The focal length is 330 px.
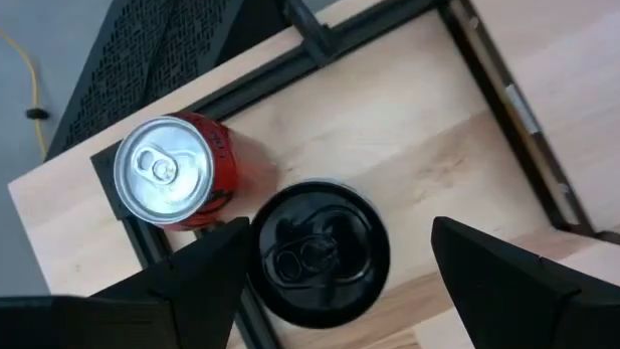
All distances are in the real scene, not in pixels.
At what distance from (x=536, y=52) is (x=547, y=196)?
0.366 ft

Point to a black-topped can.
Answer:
(319,253)

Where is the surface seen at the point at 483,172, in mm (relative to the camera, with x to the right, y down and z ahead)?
(144, -2, 267)

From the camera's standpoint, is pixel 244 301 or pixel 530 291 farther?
pixel 244 301

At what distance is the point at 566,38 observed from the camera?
221 mm

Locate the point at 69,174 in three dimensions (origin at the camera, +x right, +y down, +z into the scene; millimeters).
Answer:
(-250, 0, 336)

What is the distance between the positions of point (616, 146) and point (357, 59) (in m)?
0.197

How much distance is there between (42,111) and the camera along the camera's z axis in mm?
1371

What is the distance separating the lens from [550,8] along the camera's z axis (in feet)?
0.735

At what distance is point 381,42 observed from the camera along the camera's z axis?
0.945ft

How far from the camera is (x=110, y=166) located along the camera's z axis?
30.9 cm

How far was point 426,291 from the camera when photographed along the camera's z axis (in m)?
0.267

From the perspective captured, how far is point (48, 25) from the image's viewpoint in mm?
1403

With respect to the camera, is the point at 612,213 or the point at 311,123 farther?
the point at 311,123

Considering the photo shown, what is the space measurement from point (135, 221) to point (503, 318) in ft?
1.001

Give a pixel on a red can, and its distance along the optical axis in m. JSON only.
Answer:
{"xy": [172, 172], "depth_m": 0.182}

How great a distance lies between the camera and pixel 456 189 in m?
0.270

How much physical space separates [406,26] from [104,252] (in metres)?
0.352

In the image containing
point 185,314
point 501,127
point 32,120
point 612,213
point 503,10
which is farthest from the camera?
point 32,120
